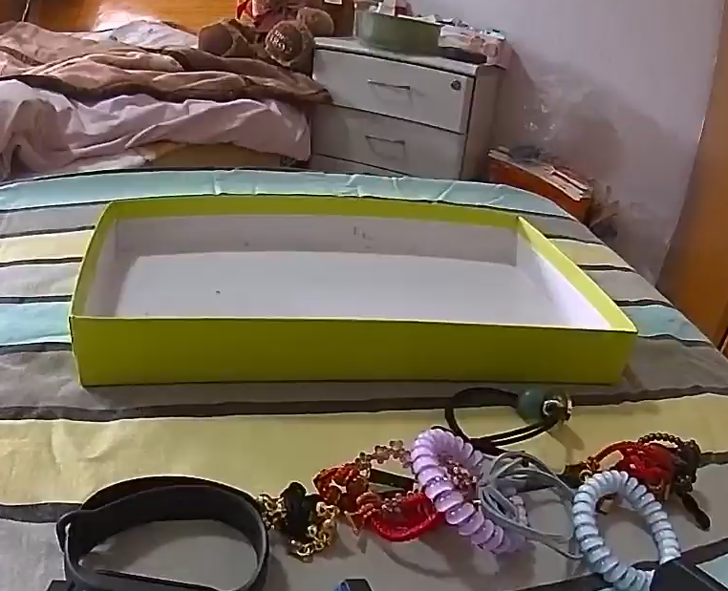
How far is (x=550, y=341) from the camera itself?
0.903ft

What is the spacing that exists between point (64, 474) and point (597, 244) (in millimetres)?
467

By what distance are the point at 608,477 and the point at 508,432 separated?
0.052 metres

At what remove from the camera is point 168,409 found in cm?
22.4

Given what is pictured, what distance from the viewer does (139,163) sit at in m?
0.965

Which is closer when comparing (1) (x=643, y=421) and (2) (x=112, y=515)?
(2) (x=112, y=515)

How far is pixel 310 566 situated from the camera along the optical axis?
0.565 ft

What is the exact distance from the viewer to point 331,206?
0.382 m

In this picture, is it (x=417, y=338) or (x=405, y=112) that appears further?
(x=405, y=112)

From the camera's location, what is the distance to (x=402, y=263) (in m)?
0.381

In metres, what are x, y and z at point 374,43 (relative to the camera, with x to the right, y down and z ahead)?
(0.058, -0.610, 1.331)

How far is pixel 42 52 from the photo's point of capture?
163.8cm

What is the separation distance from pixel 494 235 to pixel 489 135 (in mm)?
1305

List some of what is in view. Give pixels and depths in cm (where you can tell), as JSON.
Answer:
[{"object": "lime-green tray", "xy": [354, 351], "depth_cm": 25.1}, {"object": "purple coil bracelet", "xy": [460, 490]}, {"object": "gold chain", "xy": [302, 528]}, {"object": "black strap", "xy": [168, 552], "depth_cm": 16.6}, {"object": "light blue coil bracelet", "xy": [617, 538]}]

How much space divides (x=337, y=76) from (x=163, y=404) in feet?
4.222

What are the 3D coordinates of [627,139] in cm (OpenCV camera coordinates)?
(79.0, -49.1, 158.1)

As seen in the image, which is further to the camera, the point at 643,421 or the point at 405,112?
the point at 405,112

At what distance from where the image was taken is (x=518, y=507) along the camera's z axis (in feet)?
0.663
